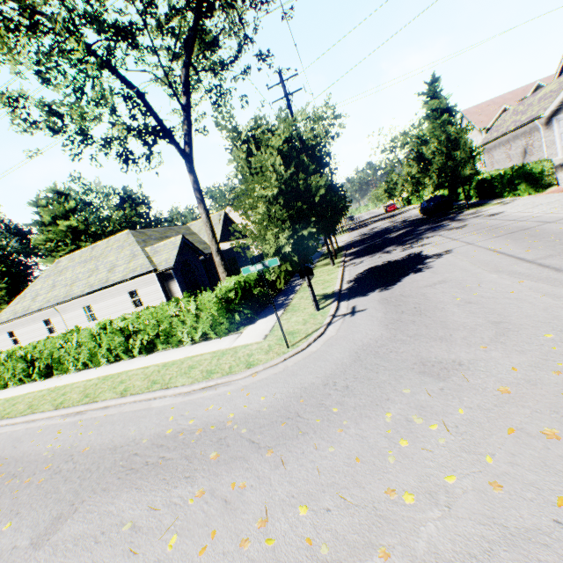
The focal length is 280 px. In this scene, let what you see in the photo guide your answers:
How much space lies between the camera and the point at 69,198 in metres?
75.0

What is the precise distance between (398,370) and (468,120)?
57945mm

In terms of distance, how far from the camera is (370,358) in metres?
5.54

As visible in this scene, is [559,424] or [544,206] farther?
[544,206]

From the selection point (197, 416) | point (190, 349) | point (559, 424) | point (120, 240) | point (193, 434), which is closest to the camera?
point (559, 424)

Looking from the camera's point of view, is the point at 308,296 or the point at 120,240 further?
the point at 120,240

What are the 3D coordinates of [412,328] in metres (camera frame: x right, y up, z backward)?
(2.87, -1.03, -6.18)

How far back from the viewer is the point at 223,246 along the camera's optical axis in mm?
30812

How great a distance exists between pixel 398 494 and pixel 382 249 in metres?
16.0

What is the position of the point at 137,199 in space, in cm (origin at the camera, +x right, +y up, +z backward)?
(-4046, 2314, -7919)

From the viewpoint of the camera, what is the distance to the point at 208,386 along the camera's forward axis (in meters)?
6.73

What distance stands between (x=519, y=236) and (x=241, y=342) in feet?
35.2

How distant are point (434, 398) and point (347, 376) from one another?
5.08 ft

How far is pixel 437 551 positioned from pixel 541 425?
1.84 meters

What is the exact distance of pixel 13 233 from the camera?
205 ft

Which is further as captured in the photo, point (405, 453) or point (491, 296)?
point (491, 296)

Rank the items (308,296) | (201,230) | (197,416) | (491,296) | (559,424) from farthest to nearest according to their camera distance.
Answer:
1. (201,230)
2. (308,296)
3. (491,296)
4. (197,416)
5. (559,424)

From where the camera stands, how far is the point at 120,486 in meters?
4.37

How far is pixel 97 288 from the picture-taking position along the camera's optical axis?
73.7 ft

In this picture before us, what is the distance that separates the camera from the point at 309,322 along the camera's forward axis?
8531 millimetres

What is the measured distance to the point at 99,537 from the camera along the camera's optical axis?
140 inches

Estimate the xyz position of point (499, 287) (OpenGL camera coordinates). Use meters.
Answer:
(5.23, -0.14, -6.76)

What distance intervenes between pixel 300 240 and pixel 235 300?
3.69 meters
